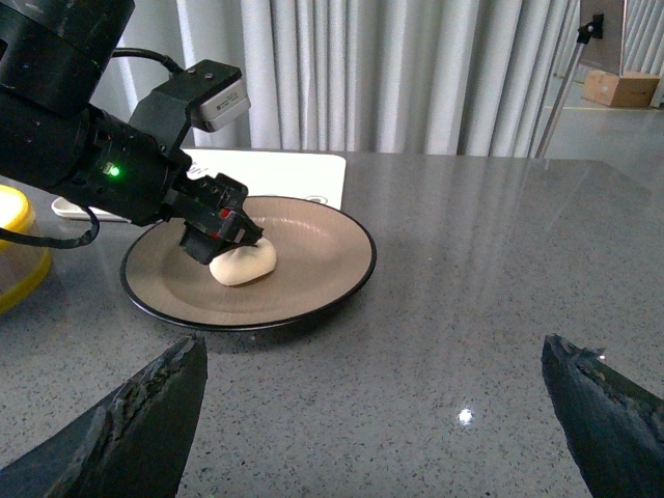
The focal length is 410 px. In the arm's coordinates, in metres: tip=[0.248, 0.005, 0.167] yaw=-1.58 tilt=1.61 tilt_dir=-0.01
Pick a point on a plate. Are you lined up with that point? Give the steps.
Plate: at (312, 260)
Where the gripper would land, going straight down: below the picture
Gap right in the picture ≈ -0.030 m
Gap up in the picture ≈ 0.267 m
Picture right, in the arm's axes = (cos(yaw), sin(yaw)) = (cos(-1.58), sin(-1.58)) = (-0.009, -1.000)
Picture up, in the arm's axes = (-sin(yaw), cos(yaw)) = (1.000, -0.009)
Move = gap right × picture right + gap up × picture up = -0.030 × (-0.009, -1.000) + 0.267 × (1.000, -0.009) = (0.267, 0.028) m
Target = tip + move = (0.248, 0.005) + (0.267, 0.028) = (0.515, 0.033) m
Length of the move = √(0.267² + 0.028²) = 0.268 m
Lined up (within 0.02 m)? 0.268 ≥ 0.02, so no
